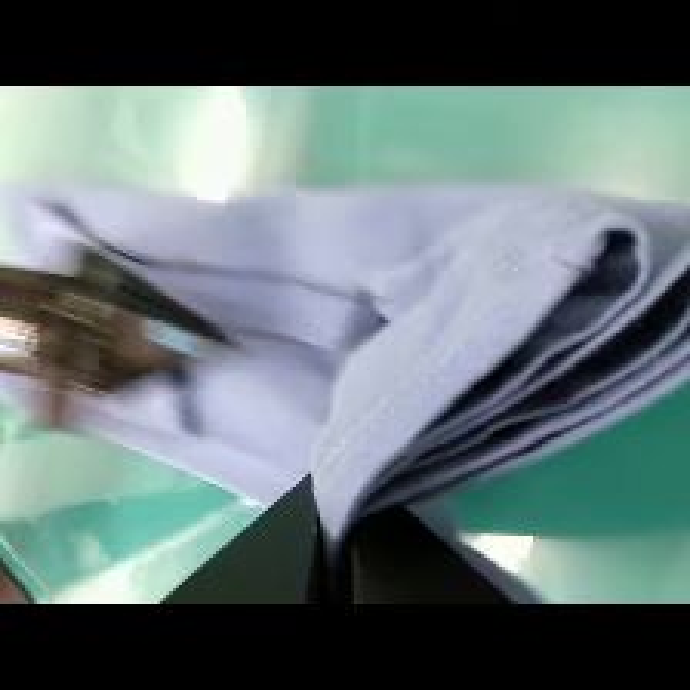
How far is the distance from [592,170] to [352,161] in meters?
0.123

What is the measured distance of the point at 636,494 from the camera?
0.302 m

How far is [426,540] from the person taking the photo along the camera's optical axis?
0.126 m

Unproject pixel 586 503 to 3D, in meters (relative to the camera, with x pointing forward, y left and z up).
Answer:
(0.315, -0.128, -0.054)

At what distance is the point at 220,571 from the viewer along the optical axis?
11.4 centimetres

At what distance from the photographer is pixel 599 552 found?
31.2cm

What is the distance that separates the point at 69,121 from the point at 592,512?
1.391 feet

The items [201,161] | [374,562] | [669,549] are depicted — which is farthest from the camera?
[201,161]

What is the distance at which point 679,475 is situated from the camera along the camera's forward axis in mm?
292

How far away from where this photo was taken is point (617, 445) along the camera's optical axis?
305 mm

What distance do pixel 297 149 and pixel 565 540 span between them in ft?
0.809

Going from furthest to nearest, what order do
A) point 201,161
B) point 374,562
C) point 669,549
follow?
point 201,161 > point 669,549 > point 374,562

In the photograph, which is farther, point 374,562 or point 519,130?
point 519,130

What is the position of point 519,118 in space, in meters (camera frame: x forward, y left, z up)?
(0.323, -0.100, 0.121)

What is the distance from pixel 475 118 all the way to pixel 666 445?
0.171 metres

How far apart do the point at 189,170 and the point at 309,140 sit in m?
0.089

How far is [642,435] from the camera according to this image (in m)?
0.298

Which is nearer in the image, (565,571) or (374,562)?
(374,562)

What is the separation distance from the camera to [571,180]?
0.308 m

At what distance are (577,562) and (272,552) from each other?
0.796 ft

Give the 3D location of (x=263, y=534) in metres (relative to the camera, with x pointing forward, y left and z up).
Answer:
(0.128, 0.006, -0.027)

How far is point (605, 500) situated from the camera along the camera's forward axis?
0.310 m

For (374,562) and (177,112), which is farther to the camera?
(177,112)
